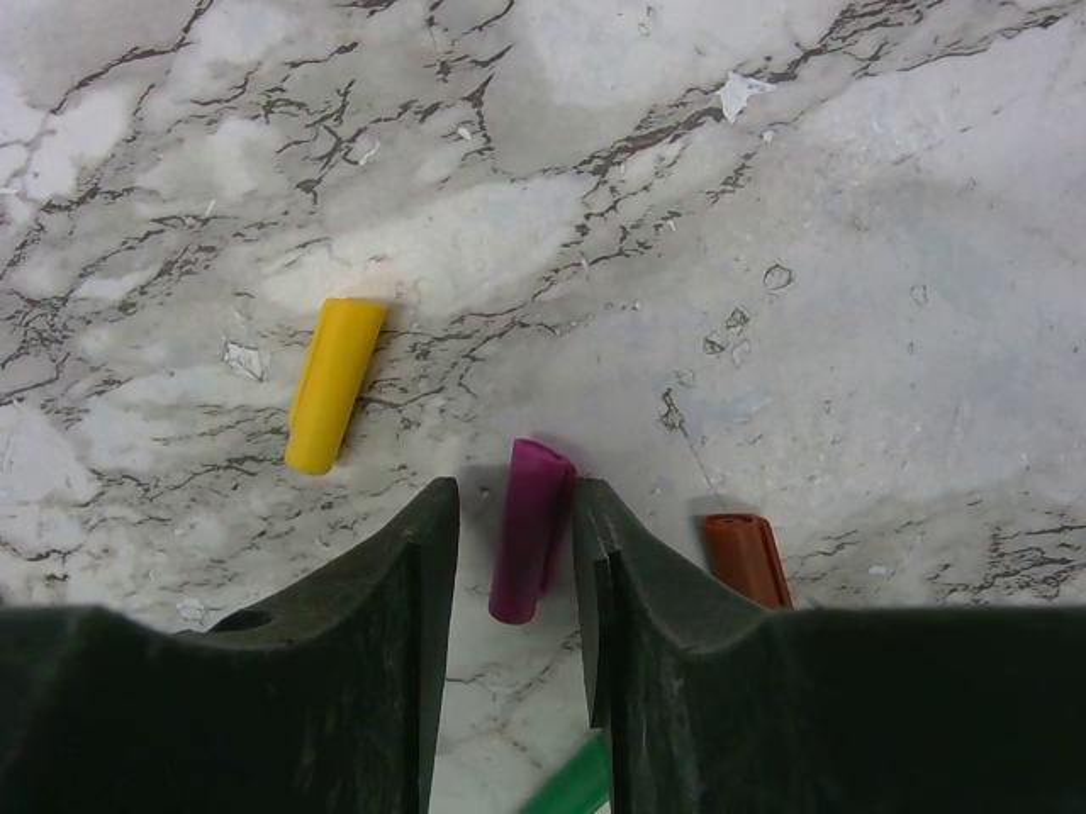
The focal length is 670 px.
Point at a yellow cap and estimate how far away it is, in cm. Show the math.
Pixel: (348, 323)
Opposite edges: (300, 471), (357, 300)
Size in pixels = sqrt((357 - 300)**2 + (471 - 300)**2) = 180 px
True size ~ 4.1 cm
Depth = focal length * true size / size in pixels = 670 * 4.1 / 180 = 15.3 cm
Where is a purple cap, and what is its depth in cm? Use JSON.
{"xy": [540, 473], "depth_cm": 14.6}
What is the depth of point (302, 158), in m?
0.145
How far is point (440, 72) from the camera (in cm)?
13.9
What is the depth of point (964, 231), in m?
0.132
